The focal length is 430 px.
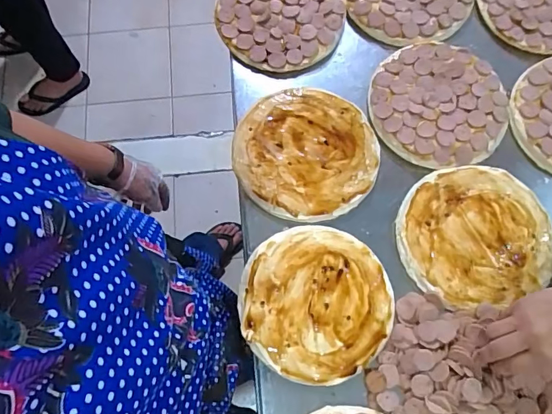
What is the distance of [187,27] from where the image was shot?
1724 mm

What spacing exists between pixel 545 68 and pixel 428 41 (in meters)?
0.180

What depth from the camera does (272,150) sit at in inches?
24.14

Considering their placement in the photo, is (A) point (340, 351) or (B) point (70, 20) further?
(B) point (70, 20)

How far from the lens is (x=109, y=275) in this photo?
26.0 cm

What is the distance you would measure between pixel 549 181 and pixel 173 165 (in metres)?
1.187

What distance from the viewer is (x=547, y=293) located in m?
0.471

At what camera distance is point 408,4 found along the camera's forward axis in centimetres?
68.9

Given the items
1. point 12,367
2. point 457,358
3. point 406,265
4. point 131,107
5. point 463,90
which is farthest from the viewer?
point 131,107

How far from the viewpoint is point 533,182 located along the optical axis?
621 mm

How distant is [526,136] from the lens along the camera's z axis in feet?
2.046

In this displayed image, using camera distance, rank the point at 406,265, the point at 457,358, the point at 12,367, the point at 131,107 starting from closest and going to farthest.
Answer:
the point at 12,367
the point at 457,358
the point at 406,265
the point at 131,107

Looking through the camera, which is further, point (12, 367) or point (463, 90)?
point (463, 90)

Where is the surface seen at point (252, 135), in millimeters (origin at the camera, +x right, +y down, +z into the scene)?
(-34, -102, 617)

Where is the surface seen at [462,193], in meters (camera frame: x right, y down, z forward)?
(0.261, -0.019, 0.600)

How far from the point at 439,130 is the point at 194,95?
3.926 feet

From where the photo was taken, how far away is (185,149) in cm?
154.5

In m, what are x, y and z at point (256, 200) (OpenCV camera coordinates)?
(-0.027, -0.009, 0.596)

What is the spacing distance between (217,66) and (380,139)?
1.153m

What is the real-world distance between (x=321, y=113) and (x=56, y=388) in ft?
1.676

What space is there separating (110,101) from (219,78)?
43.8cm

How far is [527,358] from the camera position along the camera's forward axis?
45.4 centimetres

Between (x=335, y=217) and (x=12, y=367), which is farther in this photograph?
(x=335, y=217)
